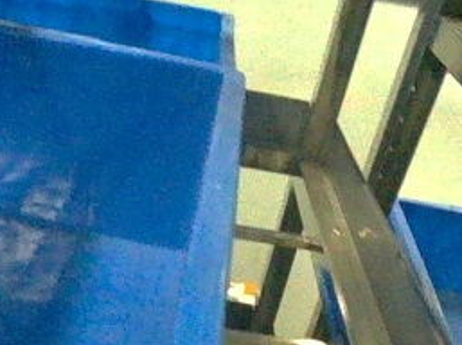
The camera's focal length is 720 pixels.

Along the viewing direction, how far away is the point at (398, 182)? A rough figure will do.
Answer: Roughly 1013 millimeters.
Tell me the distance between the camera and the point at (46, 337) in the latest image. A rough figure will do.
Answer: That's 498 millimeters.
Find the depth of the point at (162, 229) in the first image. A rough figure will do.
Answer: Close to 628 millimeters.
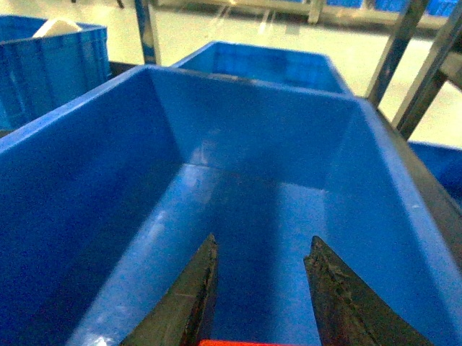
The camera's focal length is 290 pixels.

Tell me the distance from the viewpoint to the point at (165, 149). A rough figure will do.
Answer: It's 527 millimeters away.
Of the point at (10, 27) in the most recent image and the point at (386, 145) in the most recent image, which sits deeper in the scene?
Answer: The point at (10, 27) in the most recent image is further.
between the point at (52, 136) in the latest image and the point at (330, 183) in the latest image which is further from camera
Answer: The point at (330, 183) in the latest image sits farther back.
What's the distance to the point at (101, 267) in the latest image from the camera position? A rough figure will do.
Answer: 348 millimeters from the camera.
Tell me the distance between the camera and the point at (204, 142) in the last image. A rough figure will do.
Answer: I'd estimate 506 millimeters.
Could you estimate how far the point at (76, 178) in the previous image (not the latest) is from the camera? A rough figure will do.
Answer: That's 617 millimeters.
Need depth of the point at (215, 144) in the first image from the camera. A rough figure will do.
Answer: The camera is 422 millimeters from the point at (215, 144) in the first image.
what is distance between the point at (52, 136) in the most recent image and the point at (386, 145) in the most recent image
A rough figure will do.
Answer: Roughly 341 millimeters in a straight line.
